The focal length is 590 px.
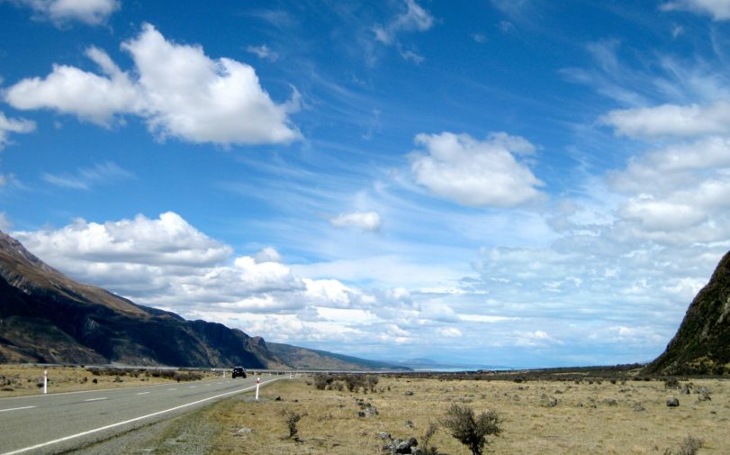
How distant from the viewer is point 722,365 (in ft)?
230

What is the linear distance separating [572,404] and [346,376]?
29.4 metres

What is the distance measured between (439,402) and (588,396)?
12187 millimetres

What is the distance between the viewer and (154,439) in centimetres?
1474

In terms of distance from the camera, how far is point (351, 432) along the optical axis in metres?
21.5

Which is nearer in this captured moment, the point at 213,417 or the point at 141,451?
the point at 141,451

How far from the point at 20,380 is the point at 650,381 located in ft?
202

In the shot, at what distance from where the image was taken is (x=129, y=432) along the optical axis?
51.2 feet

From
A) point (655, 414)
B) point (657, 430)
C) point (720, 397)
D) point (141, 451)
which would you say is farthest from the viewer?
point (720, 397)

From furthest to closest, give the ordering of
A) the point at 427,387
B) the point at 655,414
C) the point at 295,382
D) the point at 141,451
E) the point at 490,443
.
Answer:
1. the point at 295,382
2. the point at 427,387
3. the point at 655,414
4. the point at 490,443
5. the point at 141,451

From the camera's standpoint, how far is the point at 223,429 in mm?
18780

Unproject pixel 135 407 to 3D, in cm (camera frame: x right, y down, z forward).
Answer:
(-915, 720, 2368)

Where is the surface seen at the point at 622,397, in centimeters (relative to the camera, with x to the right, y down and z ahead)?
(1765, 1170, 4055)

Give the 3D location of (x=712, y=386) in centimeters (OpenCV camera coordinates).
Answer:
(2838, 1298, 4827)

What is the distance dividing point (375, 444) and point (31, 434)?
934 centimetres

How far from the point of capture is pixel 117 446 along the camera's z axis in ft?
43.0

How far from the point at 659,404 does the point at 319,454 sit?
26.1m

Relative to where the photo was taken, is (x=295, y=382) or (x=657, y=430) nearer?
(x=657, y=430)

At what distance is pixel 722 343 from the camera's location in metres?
75.1

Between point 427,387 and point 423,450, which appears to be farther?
point 427,387

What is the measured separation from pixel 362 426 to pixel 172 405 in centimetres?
883

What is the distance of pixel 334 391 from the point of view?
51680 mm

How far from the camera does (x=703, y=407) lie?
3156 centimetres
